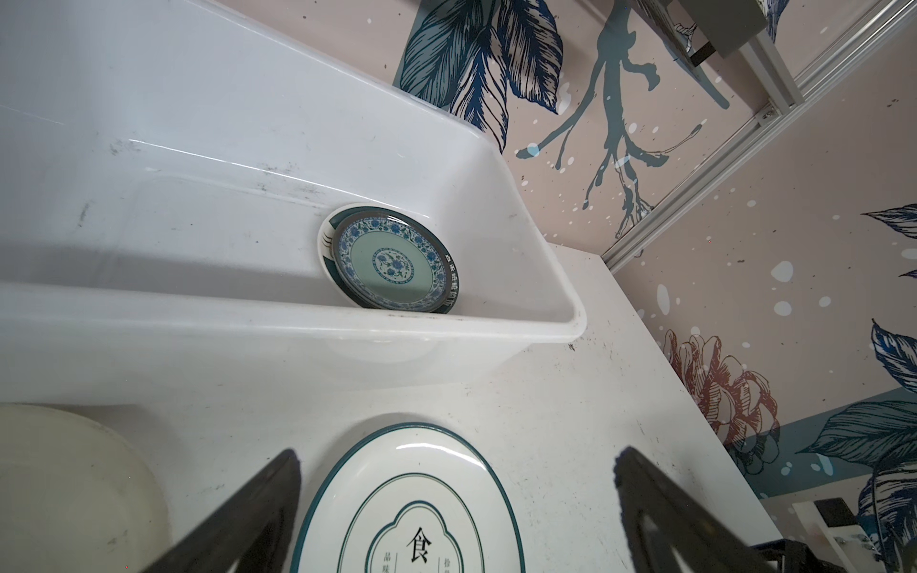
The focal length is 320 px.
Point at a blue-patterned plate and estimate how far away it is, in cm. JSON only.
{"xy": [396, 267], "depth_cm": 40.2}
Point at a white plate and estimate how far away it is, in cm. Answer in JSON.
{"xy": [409, 508], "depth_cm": 26.0}
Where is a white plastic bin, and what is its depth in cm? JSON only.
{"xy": [189, 138], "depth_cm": 34.1}
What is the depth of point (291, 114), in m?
0.358
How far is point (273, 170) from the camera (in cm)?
39.2
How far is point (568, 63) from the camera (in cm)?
44.9
